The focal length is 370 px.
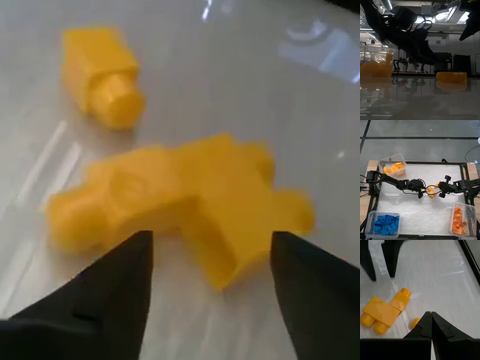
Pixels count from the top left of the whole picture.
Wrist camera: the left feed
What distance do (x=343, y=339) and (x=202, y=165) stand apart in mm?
111

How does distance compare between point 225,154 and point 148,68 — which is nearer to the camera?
point 225,154

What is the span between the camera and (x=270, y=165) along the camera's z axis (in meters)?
0.191

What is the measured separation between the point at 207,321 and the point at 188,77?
0.549ft

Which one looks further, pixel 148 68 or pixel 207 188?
pixel 148 68

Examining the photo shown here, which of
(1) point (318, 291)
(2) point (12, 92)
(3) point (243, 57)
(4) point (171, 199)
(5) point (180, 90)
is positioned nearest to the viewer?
(1) point (318, 291)

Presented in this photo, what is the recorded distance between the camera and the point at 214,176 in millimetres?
170

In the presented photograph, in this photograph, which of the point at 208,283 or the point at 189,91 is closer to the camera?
the point at 208,283

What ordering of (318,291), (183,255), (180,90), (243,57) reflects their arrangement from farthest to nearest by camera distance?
(243,57), (180,90), (183,255), (318,291)

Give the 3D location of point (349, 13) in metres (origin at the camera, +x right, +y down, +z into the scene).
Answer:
(0.181, -0.179, 0.402)

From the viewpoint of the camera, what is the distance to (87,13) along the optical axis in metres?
0.275

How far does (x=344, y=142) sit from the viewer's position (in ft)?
0.872

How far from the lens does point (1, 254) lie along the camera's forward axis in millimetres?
155

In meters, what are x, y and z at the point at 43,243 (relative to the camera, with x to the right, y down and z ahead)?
(-0.061, 0.028, 0.163)

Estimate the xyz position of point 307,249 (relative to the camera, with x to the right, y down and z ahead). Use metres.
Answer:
(0.031, 0.017, 0.090)

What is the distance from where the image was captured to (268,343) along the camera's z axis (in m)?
0.164

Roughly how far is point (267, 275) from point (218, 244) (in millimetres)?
41

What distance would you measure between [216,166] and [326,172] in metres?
0.103

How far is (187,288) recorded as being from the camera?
6.67 inches

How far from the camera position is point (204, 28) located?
307 mm

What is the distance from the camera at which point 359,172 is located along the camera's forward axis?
250 millimetres

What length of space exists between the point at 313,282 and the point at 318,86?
255 millimetres

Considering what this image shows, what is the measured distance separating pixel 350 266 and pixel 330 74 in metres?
0.275
